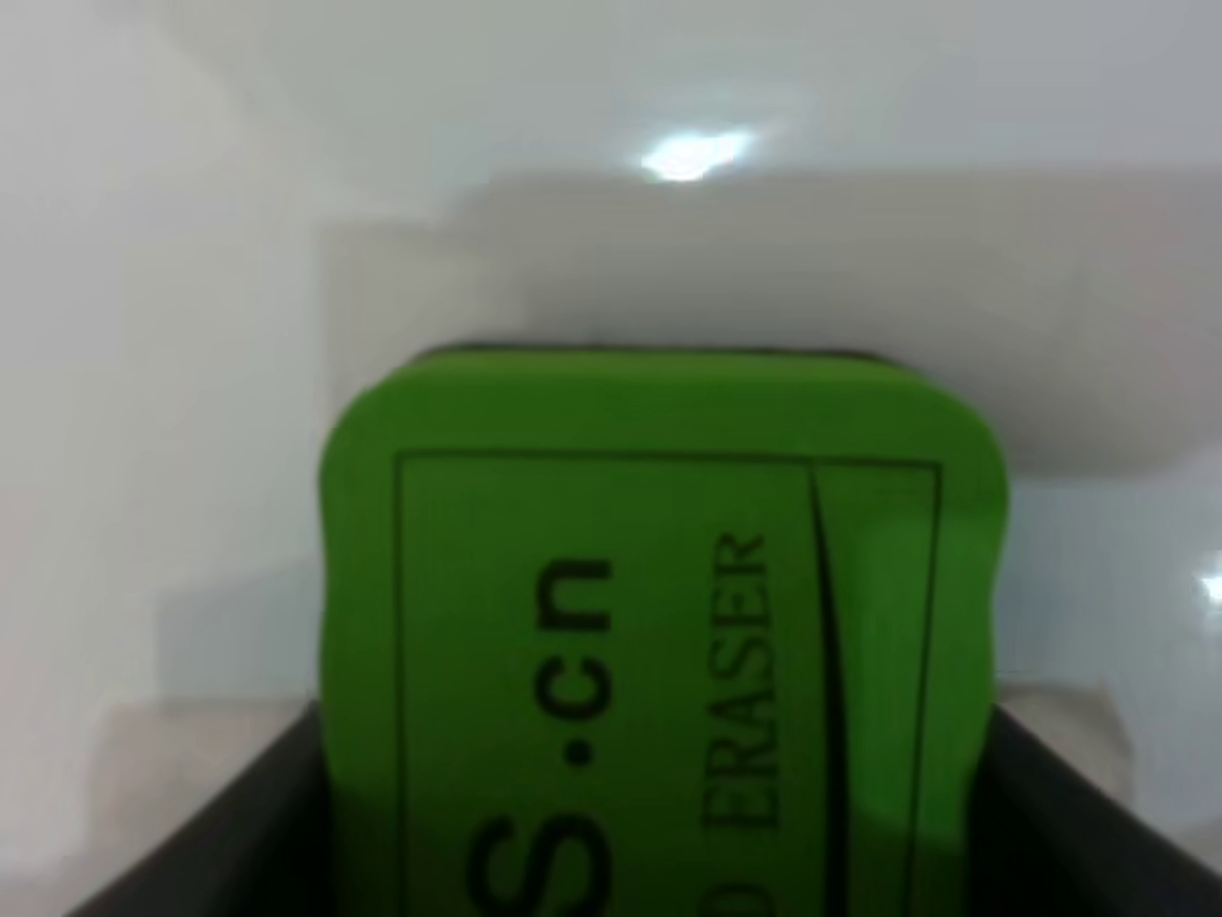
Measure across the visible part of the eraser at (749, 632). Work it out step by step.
Actual span ≈ 5.5 cm
Edges: (321, 632), (990, 632)
Apparent span = 990 − 321 = 669 px
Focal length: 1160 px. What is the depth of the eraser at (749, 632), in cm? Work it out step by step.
Distance = focal length × actual span ÷ apparent span = 1160 × 5.5 ÷ 669 = 9.5 cm
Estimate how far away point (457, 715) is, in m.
0.097
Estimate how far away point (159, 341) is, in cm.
12.1
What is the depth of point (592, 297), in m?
0.121
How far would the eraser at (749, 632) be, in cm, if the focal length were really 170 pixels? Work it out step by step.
Distance = focal length × actual span ÷ apparent span = 170 × 5.5 ÷ 669 = 1.4 cm
